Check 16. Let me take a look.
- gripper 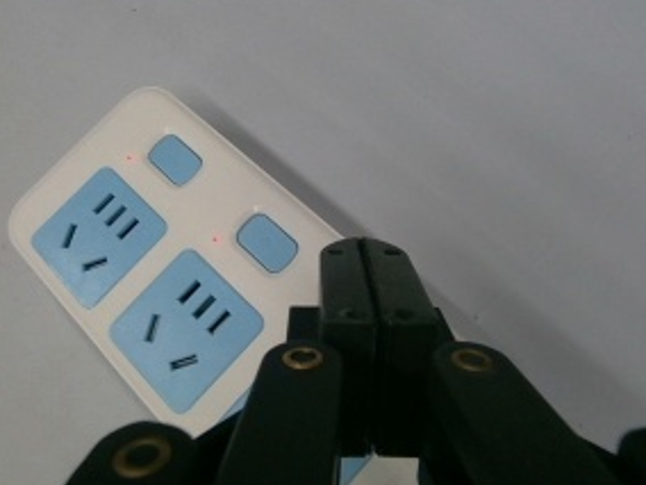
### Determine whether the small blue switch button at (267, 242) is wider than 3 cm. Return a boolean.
False

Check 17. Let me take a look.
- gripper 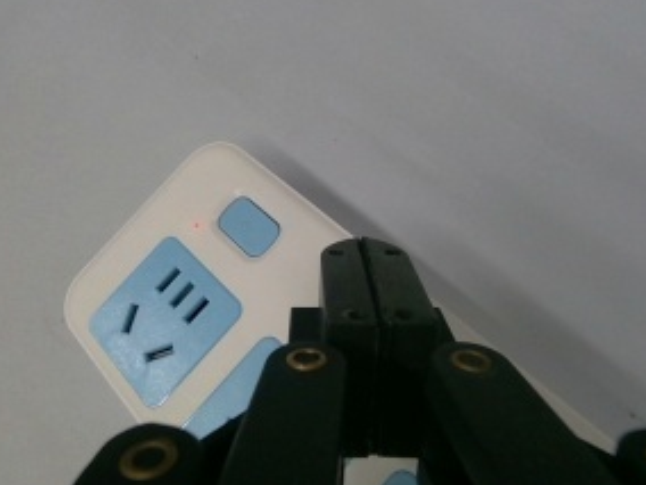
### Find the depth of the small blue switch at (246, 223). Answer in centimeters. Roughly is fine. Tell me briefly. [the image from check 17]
About 13 cm from the camera.

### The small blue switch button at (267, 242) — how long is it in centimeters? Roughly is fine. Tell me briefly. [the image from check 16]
close to 2 cm

